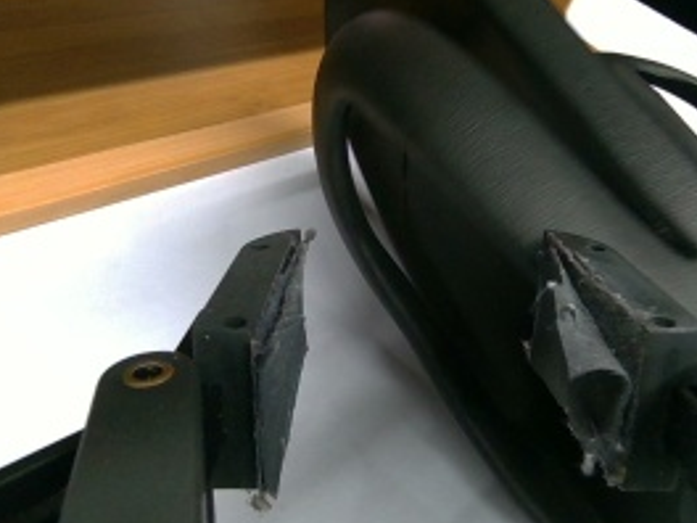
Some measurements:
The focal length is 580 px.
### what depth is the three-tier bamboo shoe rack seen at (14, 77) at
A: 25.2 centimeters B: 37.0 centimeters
A

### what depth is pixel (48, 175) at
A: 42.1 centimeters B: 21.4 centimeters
B

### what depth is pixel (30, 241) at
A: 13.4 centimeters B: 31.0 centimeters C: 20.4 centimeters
C

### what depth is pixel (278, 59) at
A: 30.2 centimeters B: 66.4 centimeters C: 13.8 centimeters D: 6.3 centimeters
A

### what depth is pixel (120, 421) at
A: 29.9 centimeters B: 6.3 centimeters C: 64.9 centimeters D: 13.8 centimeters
B

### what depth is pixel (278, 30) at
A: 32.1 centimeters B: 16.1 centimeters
A

